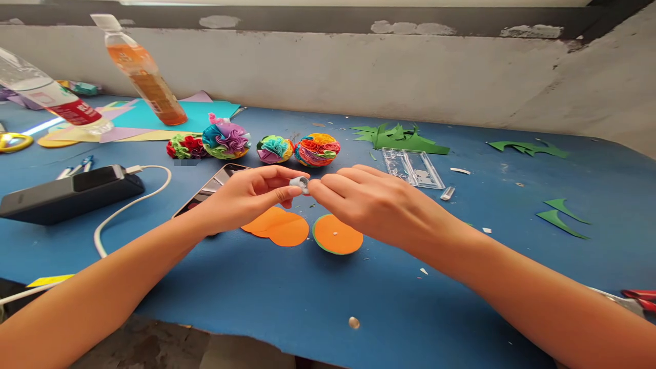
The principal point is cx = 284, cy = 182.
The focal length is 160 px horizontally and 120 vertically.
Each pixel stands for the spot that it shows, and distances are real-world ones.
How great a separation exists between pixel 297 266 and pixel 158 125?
1.732ft

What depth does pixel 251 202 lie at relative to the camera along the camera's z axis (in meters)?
0.149

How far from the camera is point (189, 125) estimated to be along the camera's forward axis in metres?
0.431

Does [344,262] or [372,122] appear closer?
[344,262]

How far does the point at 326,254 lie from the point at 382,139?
0.333 meters

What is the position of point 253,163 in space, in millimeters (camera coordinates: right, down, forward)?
(-64, -54, 338)

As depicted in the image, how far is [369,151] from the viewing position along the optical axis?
35.4 cm

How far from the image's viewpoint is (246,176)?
0.514 feet

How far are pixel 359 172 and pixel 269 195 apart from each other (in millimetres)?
83

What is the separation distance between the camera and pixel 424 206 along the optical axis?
0.382 ft

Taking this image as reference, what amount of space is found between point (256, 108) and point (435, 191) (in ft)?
1.706

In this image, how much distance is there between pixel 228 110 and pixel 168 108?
0.514 ft

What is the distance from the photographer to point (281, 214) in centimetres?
24.9

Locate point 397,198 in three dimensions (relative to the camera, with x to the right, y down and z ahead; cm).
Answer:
(7.6, 1.3, 10.8)

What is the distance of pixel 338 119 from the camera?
0.456m

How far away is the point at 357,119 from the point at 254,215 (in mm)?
478

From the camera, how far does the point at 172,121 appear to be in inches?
16.08

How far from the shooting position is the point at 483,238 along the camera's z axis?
11.5 centimetres

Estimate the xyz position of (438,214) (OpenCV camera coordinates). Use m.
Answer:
(0.113, 0.030, 0.118)
